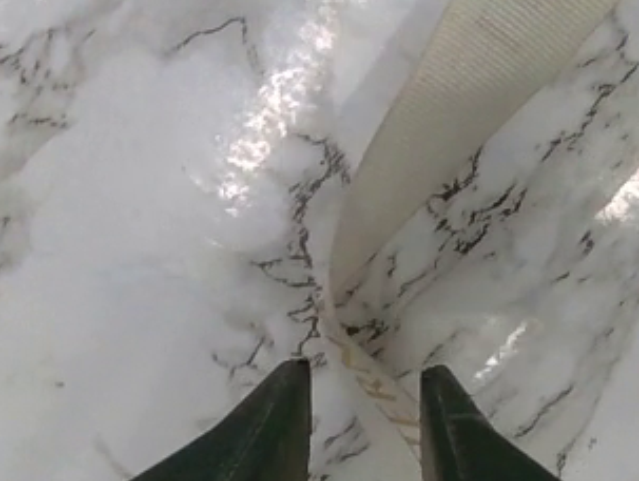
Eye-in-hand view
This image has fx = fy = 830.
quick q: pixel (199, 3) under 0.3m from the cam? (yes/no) yes
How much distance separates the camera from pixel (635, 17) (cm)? 13.7cm
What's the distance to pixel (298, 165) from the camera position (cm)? 15.9cm
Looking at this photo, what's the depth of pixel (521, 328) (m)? 0.162m
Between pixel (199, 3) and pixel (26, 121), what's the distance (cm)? 4.3cm
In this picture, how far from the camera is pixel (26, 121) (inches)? 6.6in
